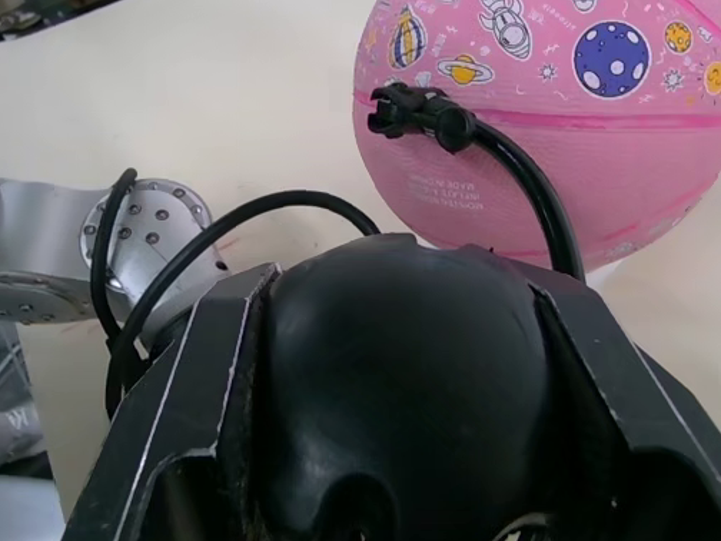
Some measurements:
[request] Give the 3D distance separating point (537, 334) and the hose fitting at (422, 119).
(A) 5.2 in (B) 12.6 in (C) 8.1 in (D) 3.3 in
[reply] (A) 5.2 in
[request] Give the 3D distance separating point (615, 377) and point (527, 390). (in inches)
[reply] 0.4 in
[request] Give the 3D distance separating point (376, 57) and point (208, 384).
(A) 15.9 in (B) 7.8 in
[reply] (B) 7.8 in
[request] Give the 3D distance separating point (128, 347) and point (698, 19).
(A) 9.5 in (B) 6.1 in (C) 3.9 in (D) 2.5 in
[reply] (A) 9.5 in
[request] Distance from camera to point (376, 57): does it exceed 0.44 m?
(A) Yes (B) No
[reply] (B) No
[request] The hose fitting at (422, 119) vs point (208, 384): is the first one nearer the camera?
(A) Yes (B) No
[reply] (B) No
